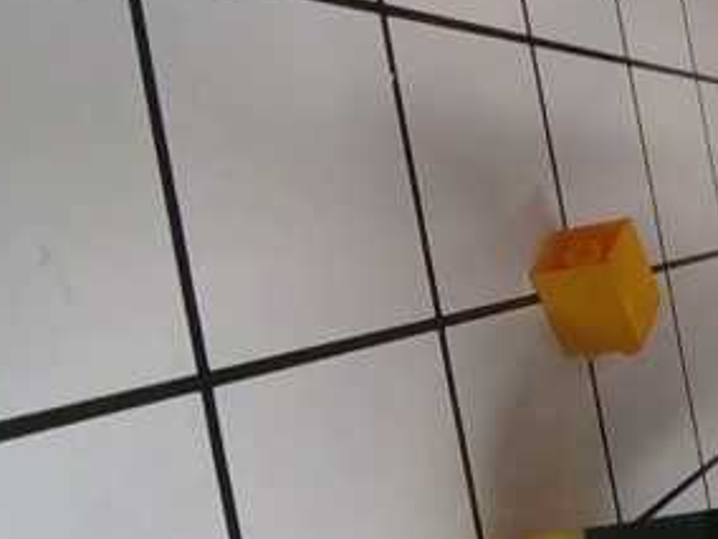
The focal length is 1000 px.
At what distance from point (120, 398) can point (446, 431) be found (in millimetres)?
121

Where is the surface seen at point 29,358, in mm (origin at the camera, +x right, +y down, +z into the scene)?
(-64, 17, 201)

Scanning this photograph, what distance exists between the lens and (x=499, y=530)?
320mm

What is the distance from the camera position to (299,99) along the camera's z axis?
0.911 feet

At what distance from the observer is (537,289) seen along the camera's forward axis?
1.198 ft

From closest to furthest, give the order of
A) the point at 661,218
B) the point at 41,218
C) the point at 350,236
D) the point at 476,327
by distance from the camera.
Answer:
the point at 41,218 → the point at 350,236 → the point at 476,327 → the point at 661,218

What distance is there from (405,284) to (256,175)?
65 mm

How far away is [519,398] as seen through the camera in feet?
1.13

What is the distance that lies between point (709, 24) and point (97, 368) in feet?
1.60

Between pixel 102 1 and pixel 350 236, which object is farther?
pixel 350 236

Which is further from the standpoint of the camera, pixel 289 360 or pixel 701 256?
pixel 701 256

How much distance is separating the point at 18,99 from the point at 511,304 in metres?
0.19

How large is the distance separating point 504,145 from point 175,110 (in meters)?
0.16

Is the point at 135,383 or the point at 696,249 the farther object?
the point at 696,249

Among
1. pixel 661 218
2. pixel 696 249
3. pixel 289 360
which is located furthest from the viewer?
pixel 696 249

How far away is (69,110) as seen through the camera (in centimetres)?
21.8

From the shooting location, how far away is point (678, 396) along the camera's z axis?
45.8cm

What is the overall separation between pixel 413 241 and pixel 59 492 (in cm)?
14.2

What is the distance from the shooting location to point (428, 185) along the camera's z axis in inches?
12.62

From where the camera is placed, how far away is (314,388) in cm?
26.3

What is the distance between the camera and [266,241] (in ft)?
0.85

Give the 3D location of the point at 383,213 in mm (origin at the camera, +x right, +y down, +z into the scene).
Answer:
(8, -16, 300)

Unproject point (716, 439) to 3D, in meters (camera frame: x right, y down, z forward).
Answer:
(0.180, 0.085, 0.488)
